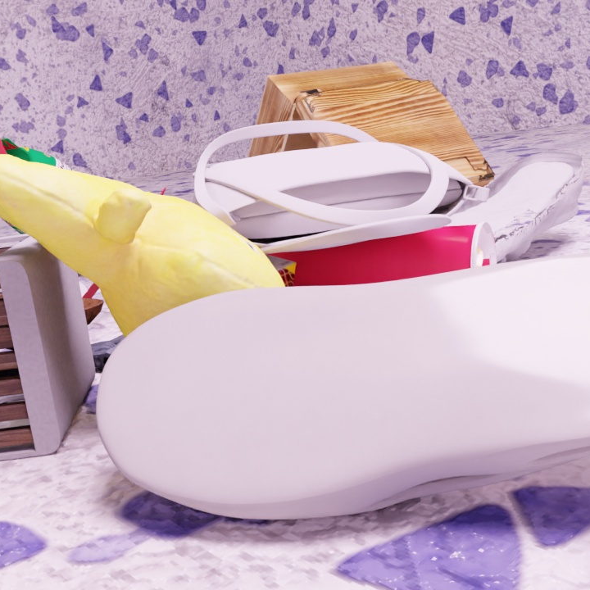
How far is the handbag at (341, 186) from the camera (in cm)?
52.1
